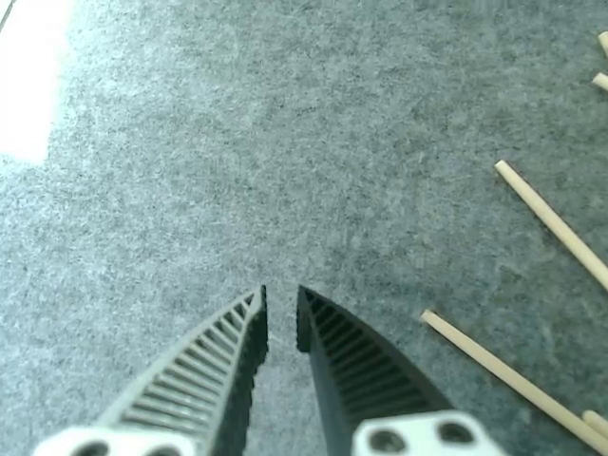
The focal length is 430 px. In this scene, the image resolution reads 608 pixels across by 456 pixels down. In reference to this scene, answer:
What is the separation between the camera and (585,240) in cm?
17.6

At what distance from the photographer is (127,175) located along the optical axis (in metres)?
0.213

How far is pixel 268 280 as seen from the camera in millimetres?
190

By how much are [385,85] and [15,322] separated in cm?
20.6

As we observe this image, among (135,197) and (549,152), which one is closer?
(549,152)

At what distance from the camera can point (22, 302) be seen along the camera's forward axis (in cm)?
20.3

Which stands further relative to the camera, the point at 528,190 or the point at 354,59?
the point at 354,59

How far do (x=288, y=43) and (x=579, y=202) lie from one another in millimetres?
154

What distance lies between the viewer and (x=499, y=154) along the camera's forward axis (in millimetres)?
190

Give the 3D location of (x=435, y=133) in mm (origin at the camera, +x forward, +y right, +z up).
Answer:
(196, 61, 43)

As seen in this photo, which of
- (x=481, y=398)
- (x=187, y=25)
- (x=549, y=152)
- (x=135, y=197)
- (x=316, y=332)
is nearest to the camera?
(x=316, y=332)

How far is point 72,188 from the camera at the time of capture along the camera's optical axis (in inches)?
8.47

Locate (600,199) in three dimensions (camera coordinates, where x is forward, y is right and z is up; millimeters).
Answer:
(179, 125, 12)

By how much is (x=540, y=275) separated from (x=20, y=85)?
0.277 m

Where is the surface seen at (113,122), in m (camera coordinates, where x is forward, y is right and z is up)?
(0.222, -0.097, 0.054)

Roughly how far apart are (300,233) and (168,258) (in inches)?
2.46

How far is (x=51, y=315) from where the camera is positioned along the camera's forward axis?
199 millimetres

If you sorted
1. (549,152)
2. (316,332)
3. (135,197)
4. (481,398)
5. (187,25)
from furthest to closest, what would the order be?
1. (187,25)
2. (135,197)
3. (549,152)
4. (481,398)
5. (316,332)

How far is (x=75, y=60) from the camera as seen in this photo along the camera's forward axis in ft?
0.772

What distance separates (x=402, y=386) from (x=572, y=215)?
138 millimetres

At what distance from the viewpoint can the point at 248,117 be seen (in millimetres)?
212

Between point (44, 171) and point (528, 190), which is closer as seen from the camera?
point (528, 190)

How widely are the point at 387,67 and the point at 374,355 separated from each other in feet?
0.515
